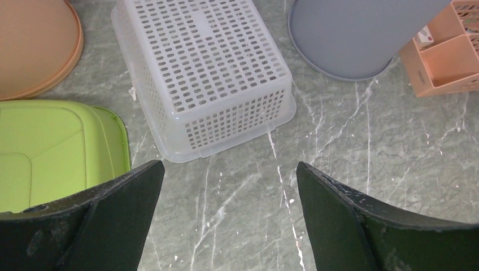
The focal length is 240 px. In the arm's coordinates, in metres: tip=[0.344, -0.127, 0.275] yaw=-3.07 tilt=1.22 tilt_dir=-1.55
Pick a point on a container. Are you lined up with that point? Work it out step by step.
Container: pixel (64, 140)
Where the gripper would land, going straight down: (213, 199)
Error right in the picture ≈ -0.203 m
Error up in the picture ≈ 0.064 m
Picture right, in the arm's axes = (cos(yaw), sin(yaw)) = (cos(-3.07), sin(-3.07)) = (-0.997, -0.072)
Picture up, in the arm's axes = (-sin(yaw), cos(yaw)) = (0.072, -0.997)
Move = error right × picture right + error up × picture up = -0.203 × (-0.997, -0.072) + 0.064 × (0.072, -0.997) = (0.207, -0.049) m
Target = tip + move = (0.344, -0.127) + (0.207, -0.049) = (0.551, -0.176) m
Distance to move = √(0.207² + (-0.049)²) = 0.213 m
Lined up (within 0.02 m)? 0.213 ≥ 0.02, so no
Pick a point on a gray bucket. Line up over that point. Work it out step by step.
Gray bucket: pixel (349, 34)
Where the gripper would land, going straight down: (213, 199)
Error right in the picture ≈ 0.214 m
Error up in the picture ≈ 0.267 m
Picture right, in the arm's axes = (cos(yaw), sin(yaw)) = (cos(-3.07), sin(-3.07)) = (-0.997, -0.072)
Picture up, in the arm's axes = (-sin(yaw), cos(yaw)) = (0.072, -0.997)
Move = error right × picture right + error up × picture up = 0.214 × (-0.997, -0.072) + 0.267 × (0.072, -0.997) = (-0.194, -0.282) m
Target = tip + move = (0.344, -0.127) + (-0.194, -0.282) = (0.150, -0.409) m
Distance to move = √((-0.194)² + (-0.282)²) = 0.342 m
Lined up already (within 0.02 m)? 0.342 ≥ 0.02, so no
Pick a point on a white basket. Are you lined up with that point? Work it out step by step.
White basket: pixel (210, 73)
Where the gripper would land, going straight down: (213, 199)
Error right in the picture ≈ -0.016 m
Error up in the picture ≈ 0.170 m
Picture right, in the arm's axes = (cos(yaw), sin(yaw)) = (cos(-3.07), sin(-3.07)) = (-0.997, -0.072)
Picture up, in the arm's axes = (-sin(yaw), cos(yaw)) = (0.072, -0.997)
Move = error right × picture right + error up × picture up = -0.016 × (-0.997, -0.072) + 0.170 × (0.072, -0.997) = (0.028, -0.168) m
Target = tip + move = (0.344, -0.127) + (0.028, -0.168) = (0.372, -0.295) m
Distance to move = √(0.028² + (-0.168)²) = 0.170 m
Lined up (within 0.02 m)? 0.170 ≥ 0.02, so no
